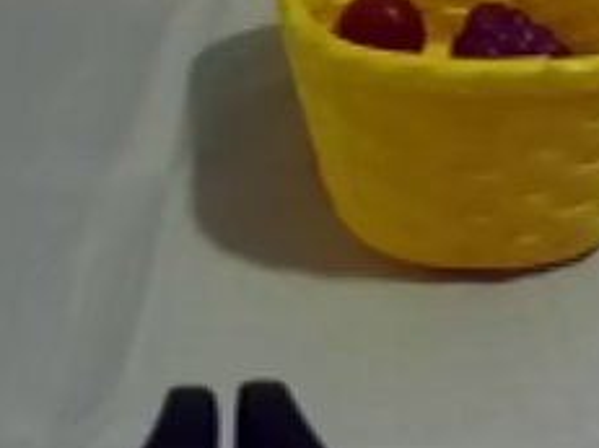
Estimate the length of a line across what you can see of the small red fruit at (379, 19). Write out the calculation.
Real size ≈ 4.8 cm
Edge pixels: (338, 16), (424, 23)
Size in the image = sqrt((424 - 338)^2 + (23 - 16)^2) = 86 px
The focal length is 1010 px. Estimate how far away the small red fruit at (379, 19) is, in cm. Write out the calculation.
Depth = focal length * real size / size in the image = 1010 * 4.8 / 86 = 56.4 cm
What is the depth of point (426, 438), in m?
0.350
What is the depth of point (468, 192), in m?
0.390
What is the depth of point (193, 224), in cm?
46.8
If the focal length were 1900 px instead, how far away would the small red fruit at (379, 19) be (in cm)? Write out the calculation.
Depth = focal length * real size / size in the image = 1900 * 4.8 / 86 = 106.0 cm
